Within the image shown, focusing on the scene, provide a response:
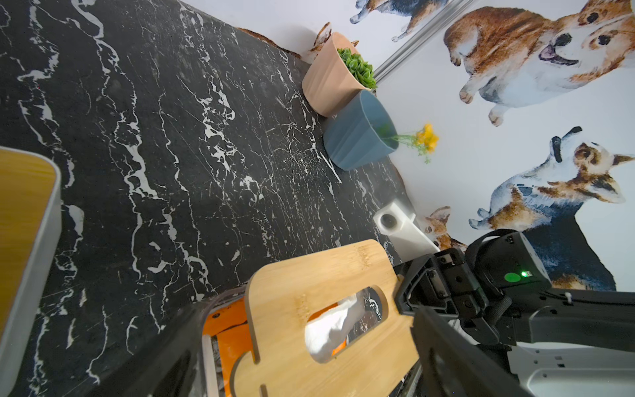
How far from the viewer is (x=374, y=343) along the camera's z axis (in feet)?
0.61

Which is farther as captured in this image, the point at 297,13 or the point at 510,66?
the point at 510,66

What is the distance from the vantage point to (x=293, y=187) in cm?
38.9

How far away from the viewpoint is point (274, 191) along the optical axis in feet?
1.17

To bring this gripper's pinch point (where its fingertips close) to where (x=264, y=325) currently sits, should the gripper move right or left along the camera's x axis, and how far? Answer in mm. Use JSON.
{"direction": "left", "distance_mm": 29}

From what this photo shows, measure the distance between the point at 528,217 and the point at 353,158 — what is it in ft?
1.69

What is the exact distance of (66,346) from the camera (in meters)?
0.16

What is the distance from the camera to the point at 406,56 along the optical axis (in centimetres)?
73.0

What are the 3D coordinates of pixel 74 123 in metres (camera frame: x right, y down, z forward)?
(-0.230, -0.064, 0.216)

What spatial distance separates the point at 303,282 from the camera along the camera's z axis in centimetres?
16.9

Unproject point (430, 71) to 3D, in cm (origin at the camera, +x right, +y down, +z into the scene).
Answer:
(38.1, -36.5, 70.4)

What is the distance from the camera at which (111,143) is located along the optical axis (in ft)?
0.76

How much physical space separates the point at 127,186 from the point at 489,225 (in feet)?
2.69

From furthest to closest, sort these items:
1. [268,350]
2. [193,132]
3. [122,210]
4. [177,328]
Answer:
[193,132], [122,210], [268,350], [177,328]

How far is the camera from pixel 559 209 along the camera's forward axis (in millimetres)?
547

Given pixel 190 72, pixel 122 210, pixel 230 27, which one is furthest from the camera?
pixel 230 27

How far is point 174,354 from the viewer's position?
0.250 ft

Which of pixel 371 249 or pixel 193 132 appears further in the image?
pixel 193 132

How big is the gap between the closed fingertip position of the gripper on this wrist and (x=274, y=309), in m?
0.06

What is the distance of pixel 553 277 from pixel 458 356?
77.0 cm

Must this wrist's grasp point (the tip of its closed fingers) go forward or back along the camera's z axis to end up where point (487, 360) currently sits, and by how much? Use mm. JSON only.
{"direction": "back", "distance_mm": 27}

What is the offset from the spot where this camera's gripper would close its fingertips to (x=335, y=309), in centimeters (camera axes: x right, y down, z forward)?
(2.1, 4.2, 9.5)

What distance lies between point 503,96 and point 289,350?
0.78 m

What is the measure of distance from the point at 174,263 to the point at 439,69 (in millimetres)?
831

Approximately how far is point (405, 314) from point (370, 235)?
28.2cm

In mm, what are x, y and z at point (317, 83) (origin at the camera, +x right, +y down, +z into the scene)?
(14, -227, 488)
